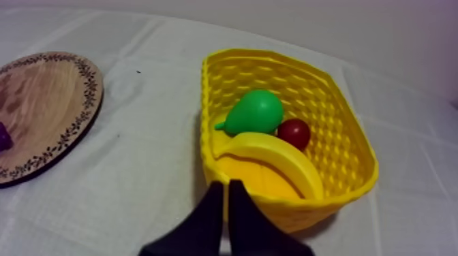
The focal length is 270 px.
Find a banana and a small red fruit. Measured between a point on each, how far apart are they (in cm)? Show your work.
Banana: at (286, 160), depth ≈ 31.6 cm
Small red fruit: at (294, 131), depth ≈ 34.1 cm
Difference in the image plane ≈ 3.8 cm
Depth difference = 34.1 − 31.6 = 2.5 cm
Total distance = √(difference in the image plane² + depth difference²) = √(3.8² + 2.5²) = 4.5 cm
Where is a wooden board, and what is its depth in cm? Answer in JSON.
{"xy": [43, 112], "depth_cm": 31.8}
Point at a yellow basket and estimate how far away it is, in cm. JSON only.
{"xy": [347, 146], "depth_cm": 29.4}
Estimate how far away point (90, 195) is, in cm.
25.5
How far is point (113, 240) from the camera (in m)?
0.229
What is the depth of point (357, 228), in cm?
29.6
